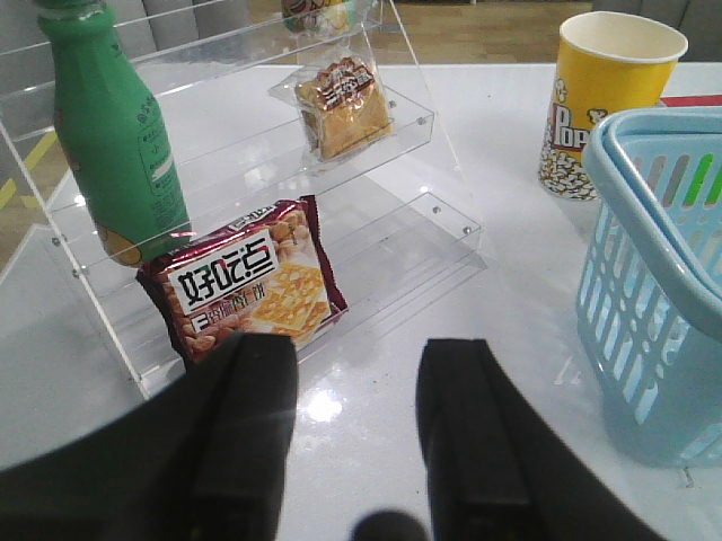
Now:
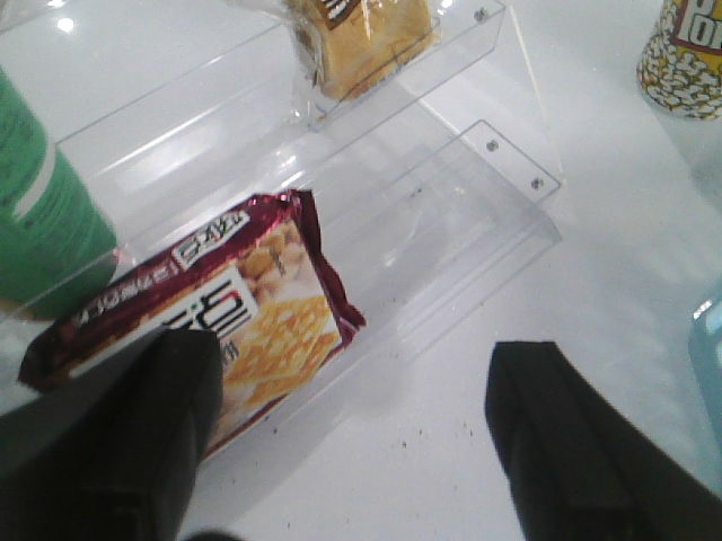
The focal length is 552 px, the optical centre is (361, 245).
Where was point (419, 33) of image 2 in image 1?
[381, 124]
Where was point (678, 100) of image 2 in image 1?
[564, 187]
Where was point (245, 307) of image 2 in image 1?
[271, 260]
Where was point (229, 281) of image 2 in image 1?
[263, 238]
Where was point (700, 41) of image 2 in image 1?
[567, 143]
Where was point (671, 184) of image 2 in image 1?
[562, 235]
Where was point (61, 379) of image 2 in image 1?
[163, 278]
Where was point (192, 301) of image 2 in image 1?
[241, 246]
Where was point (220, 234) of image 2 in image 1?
[258, 215]
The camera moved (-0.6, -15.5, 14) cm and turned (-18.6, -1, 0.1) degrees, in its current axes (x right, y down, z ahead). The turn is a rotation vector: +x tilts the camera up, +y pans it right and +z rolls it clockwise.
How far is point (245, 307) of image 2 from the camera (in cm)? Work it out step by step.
In image 1: (271, 260)
Lens distortion: small
With the camera's turn undone = (271, 260) rotated by (18.6, 1, -0.1) degrees = (277, 76)
Disparity in y = 76 - 307 = -231 px
Pixels from centre = 76 - 245 = -169 px
Depth = (focal length * move down - pixels from centre * move ahead) / disparity = (552 * (-15.5) - (-169) * 14) / (-231) = (-8556 - (-2366)) / (-231) = -6190 / (-231) = 26.8 cm
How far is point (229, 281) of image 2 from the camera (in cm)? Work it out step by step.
In image 1: (263, 238)
Lens distortion: small
With the camera's turn undone = (263, 238) rotated by (18.6, 1, -0.1) degrees = (267, 52)
Disparity in y = 52 - 281 = -229 px
Pixels from centre = 52 - 245 = -193 px
Depth = (focal length * move down - pixels from centre * move ahead) / disparity = (552 * (-15.5) - (-193) * 14) / (-229) = (-8556 - (-2702)) / (-229) = -5854 / (-229) = 25.6 cm
